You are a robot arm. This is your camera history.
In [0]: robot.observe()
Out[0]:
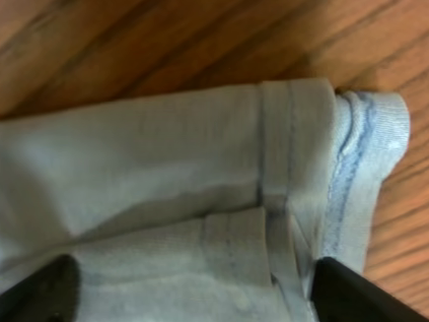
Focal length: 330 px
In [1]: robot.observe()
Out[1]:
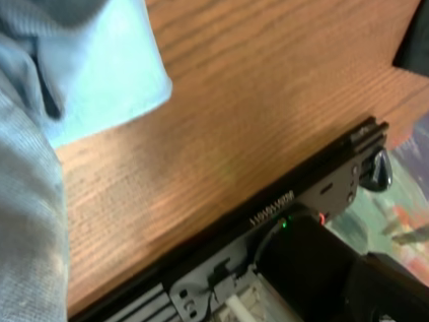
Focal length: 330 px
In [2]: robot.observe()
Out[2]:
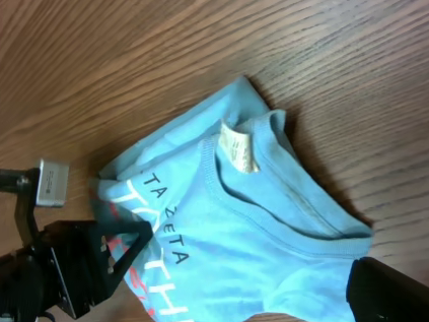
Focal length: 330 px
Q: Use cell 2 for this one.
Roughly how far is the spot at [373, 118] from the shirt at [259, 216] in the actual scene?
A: I get 11.0 centimeters.
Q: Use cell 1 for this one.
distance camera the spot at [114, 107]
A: Approximately 15.6 centimeters.
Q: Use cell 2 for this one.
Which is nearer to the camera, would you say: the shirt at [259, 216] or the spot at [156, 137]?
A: The shirt at [259, 216] is closest.
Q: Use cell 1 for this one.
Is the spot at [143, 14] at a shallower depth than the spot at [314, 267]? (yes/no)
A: Yes
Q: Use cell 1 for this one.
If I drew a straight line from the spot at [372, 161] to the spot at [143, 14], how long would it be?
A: About 27.6 centimeters, straight-line.
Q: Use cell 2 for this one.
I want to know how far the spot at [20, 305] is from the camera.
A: 8.2 centimeters from the camera.
